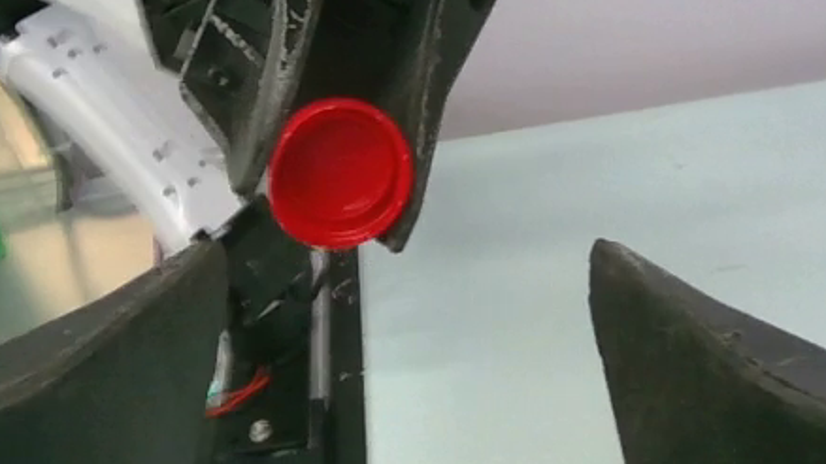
**Question:** How deep is the small round red plastic cap relative to the fingertips, in the gripper's pointing direction? No need to be exact.
**Answer:** 2 cm

**Question:** In this wrist-cam shot, is the small round red plastic cap on the left or the right side of the fingers?
**Answer:** Left

